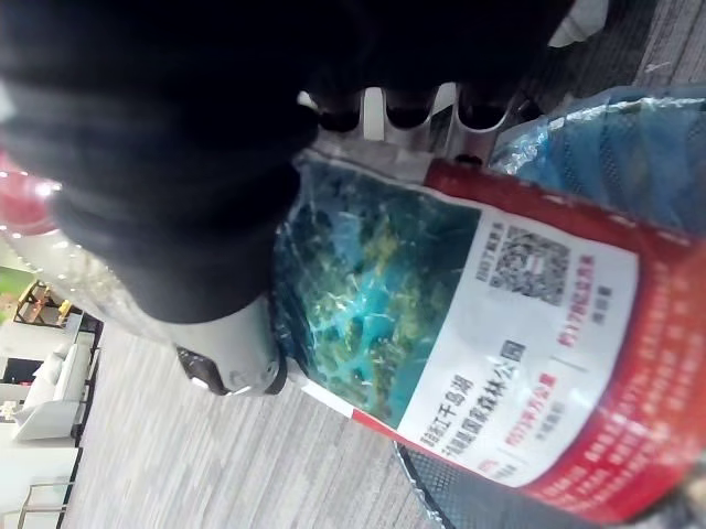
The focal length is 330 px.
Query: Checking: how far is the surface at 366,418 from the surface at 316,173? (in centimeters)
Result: Around 6.3 cm, point to point.
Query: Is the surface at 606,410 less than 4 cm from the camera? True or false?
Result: false
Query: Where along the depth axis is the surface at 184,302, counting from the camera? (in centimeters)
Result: That's 6.4 cm.
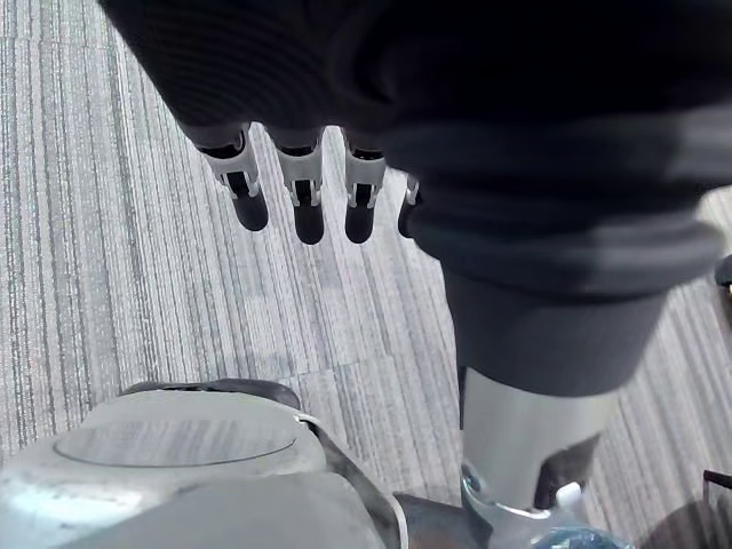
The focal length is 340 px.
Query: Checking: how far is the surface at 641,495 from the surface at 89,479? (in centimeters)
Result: Around 81.4 cm, point to point.
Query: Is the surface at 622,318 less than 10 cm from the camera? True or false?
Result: true
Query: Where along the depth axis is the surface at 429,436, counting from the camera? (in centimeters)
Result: That's 46.6 cm.
